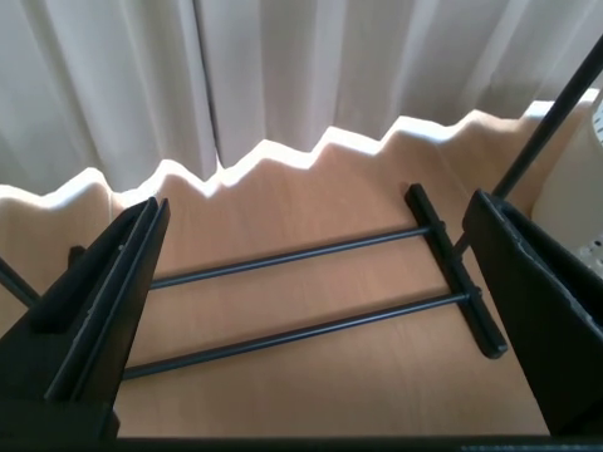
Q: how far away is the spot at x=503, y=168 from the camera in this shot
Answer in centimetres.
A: 105 cm
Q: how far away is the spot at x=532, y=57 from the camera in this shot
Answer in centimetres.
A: 98 cm
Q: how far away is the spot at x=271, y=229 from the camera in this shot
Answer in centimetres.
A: 91 cm
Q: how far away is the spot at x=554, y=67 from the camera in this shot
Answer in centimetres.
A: 101 cm
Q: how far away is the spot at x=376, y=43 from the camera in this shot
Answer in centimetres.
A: 84 cm
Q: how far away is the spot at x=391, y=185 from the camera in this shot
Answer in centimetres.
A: 100 cm
